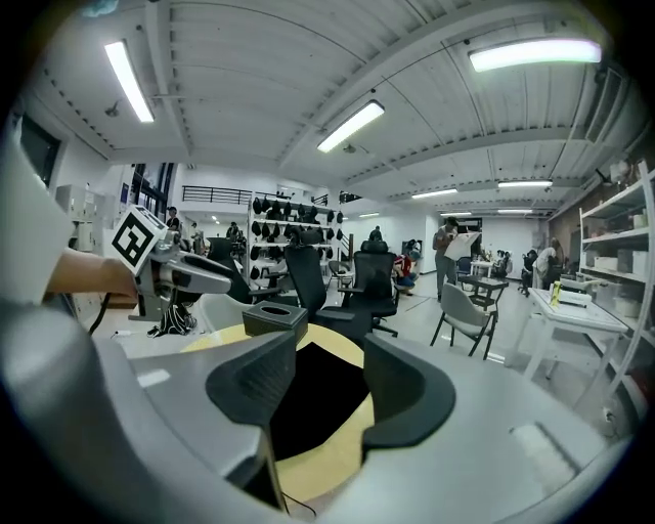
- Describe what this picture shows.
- A wide fisheye view of a large, bright white workshop or lab with office chairs, shelves, several people, and a round yellow surface with a black patch on it below the gripper.
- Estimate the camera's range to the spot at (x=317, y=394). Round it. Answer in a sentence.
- I'd estimate 0.3m.
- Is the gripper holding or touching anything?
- No, there is nothing between its two dark fingers.
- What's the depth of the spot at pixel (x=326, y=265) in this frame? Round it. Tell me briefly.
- Looks like 3.5m.
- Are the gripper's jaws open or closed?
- They are open.
